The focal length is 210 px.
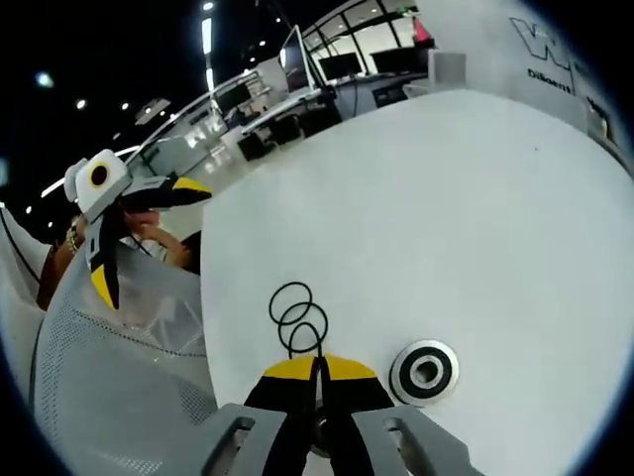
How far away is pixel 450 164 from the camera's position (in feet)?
0.758

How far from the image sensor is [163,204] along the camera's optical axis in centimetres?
18.7

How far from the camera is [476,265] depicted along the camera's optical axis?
0.449ft

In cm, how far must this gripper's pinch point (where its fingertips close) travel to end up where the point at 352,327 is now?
3.2

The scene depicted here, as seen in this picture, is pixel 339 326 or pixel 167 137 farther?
pixel 167 137

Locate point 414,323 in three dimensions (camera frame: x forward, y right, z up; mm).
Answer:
(132, 67, -50)

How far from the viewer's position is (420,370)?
96mm

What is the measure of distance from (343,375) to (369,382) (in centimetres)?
1.3

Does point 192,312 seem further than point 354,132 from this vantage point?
No

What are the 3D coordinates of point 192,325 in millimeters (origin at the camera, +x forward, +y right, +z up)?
(217, -159, -91)

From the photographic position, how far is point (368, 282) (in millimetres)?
170

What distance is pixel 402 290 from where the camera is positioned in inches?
6.01

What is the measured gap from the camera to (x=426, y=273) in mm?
153

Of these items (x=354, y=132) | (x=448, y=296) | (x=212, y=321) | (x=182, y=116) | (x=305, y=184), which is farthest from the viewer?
(x=182, y=116)

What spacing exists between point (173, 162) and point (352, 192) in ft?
20.919

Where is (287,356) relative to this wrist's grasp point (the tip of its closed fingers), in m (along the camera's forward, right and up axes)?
(0.025, -0.029, -0.020)

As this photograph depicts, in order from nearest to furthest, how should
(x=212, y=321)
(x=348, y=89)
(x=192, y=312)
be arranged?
1. (x=212, y=321)
2. (x=192, y=312)
3. (x=348, y=89)

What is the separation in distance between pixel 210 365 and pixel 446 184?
0.327 m

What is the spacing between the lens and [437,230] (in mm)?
175

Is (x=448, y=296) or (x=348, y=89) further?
(x=348, y=89)

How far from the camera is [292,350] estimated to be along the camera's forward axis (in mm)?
152

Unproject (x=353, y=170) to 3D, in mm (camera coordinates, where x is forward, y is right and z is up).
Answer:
(301, 52, 128)

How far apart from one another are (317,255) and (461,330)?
5.84 inches

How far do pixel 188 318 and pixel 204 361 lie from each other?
6.5 centimetres

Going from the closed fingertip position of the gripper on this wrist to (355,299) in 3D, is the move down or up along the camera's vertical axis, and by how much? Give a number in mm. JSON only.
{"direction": "up", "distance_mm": 25}

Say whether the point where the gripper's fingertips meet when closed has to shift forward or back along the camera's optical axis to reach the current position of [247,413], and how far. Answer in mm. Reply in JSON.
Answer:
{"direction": "back", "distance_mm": 76}
